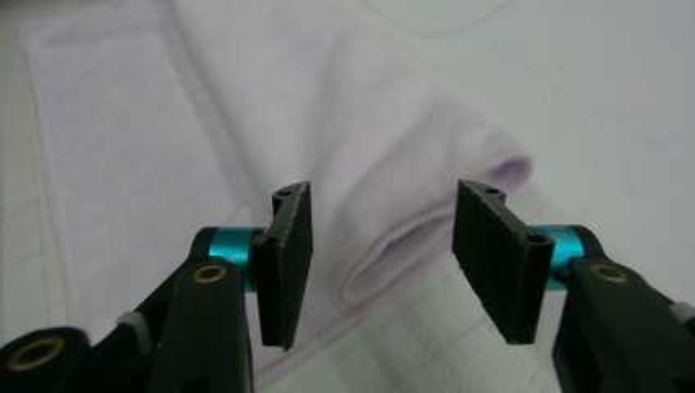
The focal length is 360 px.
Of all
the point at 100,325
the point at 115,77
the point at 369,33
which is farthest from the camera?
the point at 115,77

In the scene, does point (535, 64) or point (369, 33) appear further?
point (369, 33)

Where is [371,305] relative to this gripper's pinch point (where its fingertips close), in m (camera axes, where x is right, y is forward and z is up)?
(0.002, 0.037, -0.037)

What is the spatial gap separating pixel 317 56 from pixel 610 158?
166 mm

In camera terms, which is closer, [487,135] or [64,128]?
[487,135]

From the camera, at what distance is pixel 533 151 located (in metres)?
0.17

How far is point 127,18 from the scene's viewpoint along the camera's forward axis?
298 mm

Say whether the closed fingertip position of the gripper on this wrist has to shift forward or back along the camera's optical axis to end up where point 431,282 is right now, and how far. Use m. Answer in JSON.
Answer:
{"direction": "forward", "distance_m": 0.037}

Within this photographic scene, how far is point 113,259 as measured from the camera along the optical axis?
18.1 centimetres

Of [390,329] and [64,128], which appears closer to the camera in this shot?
[390,329]

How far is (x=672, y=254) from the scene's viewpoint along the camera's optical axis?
5.39 inches

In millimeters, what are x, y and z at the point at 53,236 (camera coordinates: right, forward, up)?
(-163, 197, -22)

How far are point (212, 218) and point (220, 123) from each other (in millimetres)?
62

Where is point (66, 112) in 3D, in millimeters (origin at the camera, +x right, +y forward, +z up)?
(-198, 249, 60)

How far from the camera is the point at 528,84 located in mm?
189

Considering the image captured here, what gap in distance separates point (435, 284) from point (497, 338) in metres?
0.03

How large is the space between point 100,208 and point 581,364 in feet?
0.74

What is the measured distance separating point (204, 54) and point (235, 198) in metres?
0.12

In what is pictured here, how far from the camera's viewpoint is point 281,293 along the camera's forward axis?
7.3cm

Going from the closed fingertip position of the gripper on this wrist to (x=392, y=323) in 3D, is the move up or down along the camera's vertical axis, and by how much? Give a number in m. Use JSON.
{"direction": "down", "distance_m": 0.043}

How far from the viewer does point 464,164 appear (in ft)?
0.53

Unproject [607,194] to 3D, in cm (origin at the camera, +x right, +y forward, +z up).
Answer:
(11.3, 15.3, 0.1)

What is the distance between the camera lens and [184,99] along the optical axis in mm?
227

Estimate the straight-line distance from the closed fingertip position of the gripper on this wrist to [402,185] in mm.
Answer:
53

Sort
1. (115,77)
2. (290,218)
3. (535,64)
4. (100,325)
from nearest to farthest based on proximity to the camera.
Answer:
(290,218)
(100,325)
(535,64)
(115,77)

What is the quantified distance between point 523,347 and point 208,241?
0.12m

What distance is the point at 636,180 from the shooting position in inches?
6.04
